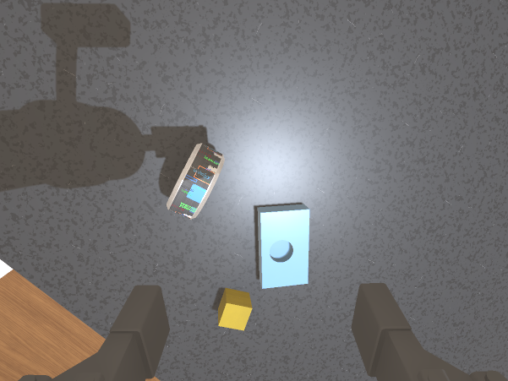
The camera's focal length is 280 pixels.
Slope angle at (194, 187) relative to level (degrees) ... 4
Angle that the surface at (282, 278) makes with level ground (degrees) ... 0
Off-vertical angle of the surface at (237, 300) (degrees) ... 0
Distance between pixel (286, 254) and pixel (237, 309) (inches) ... 4
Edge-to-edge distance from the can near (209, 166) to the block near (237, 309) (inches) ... 5
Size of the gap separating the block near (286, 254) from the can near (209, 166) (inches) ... 3
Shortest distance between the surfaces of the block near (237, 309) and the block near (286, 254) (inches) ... 1
